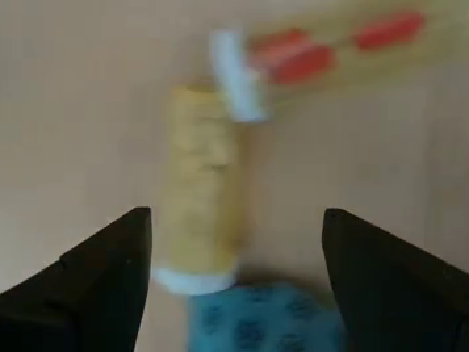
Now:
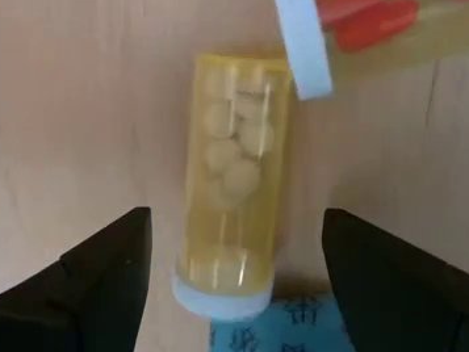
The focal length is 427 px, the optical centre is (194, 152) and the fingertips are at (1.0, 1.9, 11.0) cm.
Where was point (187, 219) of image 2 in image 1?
[166, 216]
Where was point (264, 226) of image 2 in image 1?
[224, 221]
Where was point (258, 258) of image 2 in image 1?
[219, 245]
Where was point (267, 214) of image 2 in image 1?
[226, 211]
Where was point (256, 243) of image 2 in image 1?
[217, 234]
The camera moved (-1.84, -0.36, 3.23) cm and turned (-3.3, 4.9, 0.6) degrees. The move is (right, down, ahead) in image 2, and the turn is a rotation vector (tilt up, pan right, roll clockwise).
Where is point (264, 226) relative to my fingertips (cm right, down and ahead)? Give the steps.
Match in image 1: (224, 221)
Lens distortion: small
Without the rotation = (224, 221) rotated by (3.3, -4.9, -0.6) degrees = (188, 196)
Shift in x = 188 - 264 = -76 px
Pixels from centre = 188 - 194 = -6 px
Depth = (focal length * move right - pixels from centre * move ahead) / shift = (427 * (-1.84) - (-6) * 3.23) / (-76) = (-785.68 - (-19.38)) / (-76) = -766.3 / (-76) = 10.1 cm
Right of the camera = (x - centre x) * depth / focal length = (264 - 194) * 10.1 / 427 = 1.7 cm
Down from the camera = (y - centre y) * depth / focal length = (226 - 152) * 10.1 / 427 = 1.8 cm
From the fingertips = (right, down, depth) - fingertips = (1.7, 1.8, 10.1) - (1.0, 1.9, 11.0) = (0.7, -0.1, -0.9) cm
Between the fingers? yes
